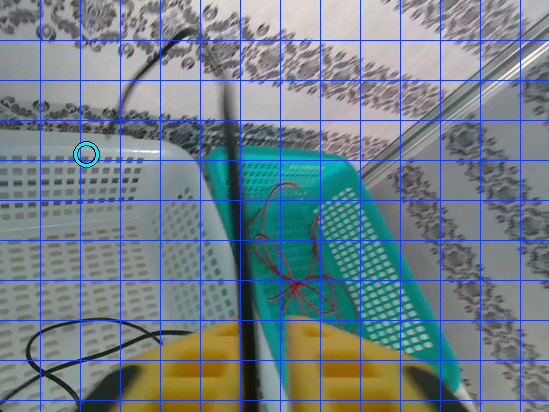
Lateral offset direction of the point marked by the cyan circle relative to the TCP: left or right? left
